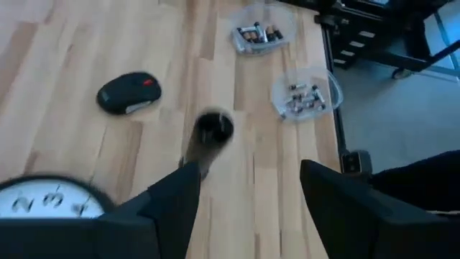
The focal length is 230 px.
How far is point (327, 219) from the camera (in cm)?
8.4
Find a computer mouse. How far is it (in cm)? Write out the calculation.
Location: (130, 93)
Edge pixels: (99, 105), (157, 81)
Span in the image = √((157 − 99)² + (105 − 81)²) = 63 px
Actual span ≈ 10.4 cm
Distance from the camera = focal length × actual span / span in the image = 230 × 10.4 / 63 = 38.0 cm
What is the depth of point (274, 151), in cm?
47.1
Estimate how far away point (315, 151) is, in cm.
49.9
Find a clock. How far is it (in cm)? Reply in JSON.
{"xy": [37, 196], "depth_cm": 31.7}
